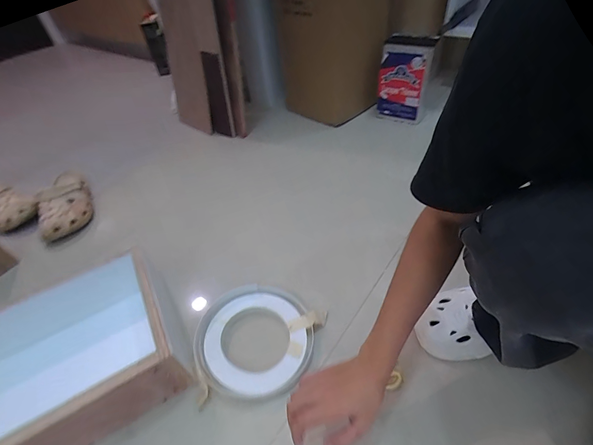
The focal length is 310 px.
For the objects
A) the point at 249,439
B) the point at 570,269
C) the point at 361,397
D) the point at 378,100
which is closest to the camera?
the point at 570,269

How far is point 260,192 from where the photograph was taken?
115.7 centimetres

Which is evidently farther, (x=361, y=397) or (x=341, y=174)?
(x=341, y=174)

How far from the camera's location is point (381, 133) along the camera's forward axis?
1126mm

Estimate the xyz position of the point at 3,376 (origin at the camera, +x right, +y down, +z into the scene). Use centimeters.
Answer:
(-50.7, 26.6, 53.3)

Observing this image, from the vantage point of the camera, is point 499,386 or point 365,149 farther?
point 365,149

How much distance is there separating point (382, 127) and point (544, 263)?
1.000 meters

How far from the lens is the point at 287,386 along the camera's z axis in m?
0.505

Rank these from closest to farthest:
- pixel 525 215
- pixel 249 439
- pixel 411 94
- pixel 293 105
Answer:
pixel 525 215 → pixel 249 439 → pixel 411 94 → pixel 293 105

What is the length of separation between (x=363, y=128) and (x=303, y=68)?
332 mm

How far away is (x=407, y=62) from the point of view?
0.923 metres

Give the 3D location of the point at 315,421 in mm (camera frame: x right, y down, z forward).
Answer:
(23, 244, 379)

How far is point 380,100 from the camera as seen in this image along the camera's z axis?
1.056 m

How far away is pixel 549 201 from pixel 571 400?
43.8 centimetres

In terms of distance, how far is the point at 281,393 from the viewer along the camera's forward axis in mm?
502

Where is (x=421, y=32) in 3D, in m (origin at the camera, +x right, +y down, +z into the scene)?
(0.411, -0.624, 1.012)

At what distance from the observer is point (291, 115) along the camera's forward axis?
3.836ft

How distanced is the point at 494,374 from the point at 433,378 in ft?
0.324

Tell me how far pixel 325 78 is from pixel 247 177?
0.560 metres

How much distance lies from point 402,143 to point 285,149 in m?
0.422

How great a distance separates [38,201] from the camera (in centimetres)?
82.8

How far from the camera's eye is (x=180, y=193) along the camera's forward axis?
42.91 inches

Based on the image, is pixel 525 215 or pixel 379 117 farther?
pixel 379 117
